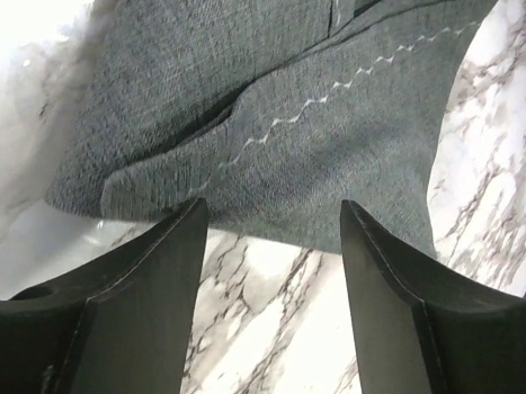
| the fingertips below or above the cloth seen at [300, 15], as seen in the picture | Below. |
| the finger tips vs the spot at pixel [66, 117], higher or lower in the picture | Lower. |
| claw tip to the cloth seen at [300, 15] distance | 8.1 centimeters. |
